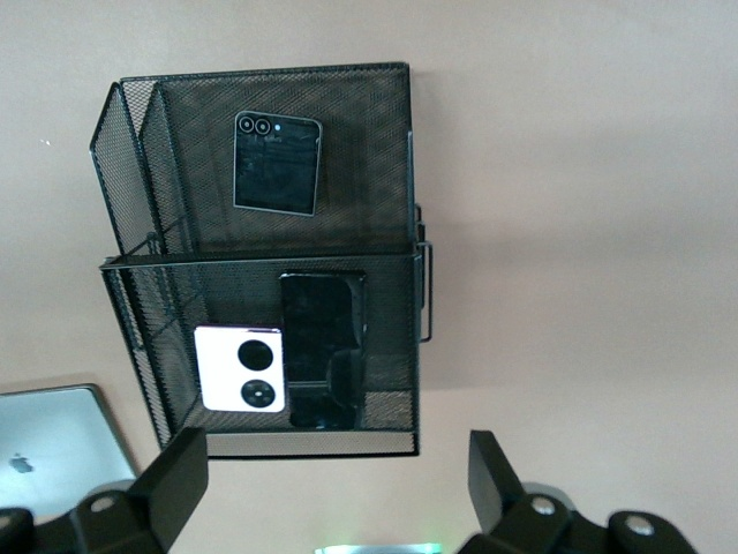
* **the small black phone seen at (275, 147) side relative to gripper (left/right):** left
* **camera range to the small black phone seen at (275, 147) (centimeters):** 38.0
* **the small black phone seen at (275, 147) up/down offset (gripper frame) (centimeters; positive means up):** 14.6
